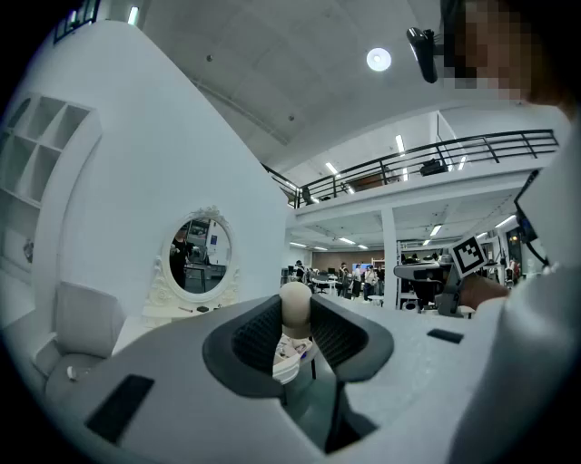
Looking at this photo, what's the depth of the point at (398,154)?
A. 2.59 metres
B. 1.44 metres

A

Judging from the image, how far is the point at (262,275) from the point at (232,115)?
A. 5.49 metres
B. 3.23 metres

A

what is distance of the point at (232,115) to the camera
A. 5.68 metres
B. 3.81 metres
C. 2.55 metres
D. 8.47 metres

B

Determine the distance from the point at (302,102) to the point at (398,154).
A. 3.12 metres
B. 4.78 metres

A

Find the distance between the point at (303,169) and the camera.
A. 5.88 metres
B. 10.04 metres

A

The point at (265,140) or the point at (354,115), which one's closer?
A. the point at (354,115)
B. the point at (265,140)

A

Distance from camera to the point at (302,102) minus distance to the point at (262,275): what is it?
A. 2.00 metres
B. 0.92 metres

A

